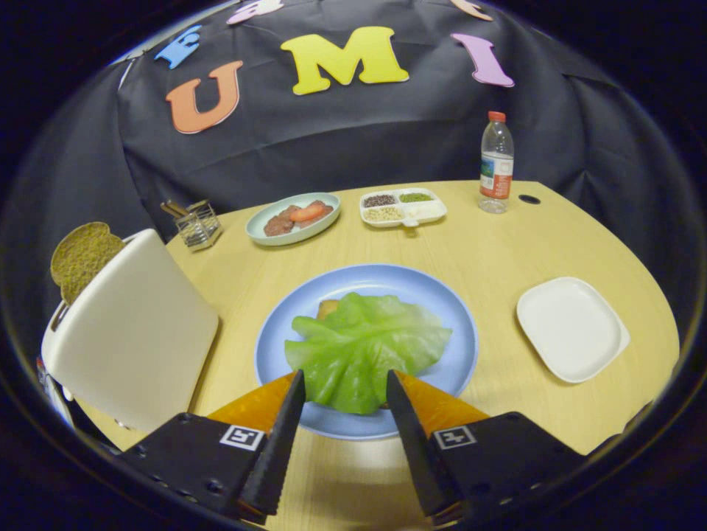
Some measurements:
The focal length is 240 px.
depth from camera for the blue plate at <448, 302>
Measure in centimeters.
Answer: 22.5 centimetres
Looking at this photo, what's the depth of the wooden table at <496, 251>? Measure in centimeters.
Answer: 31.5 centimetres
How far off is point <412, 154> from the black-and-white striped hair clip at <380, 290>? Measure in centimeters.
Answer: black-and-white striped hair clip not visible
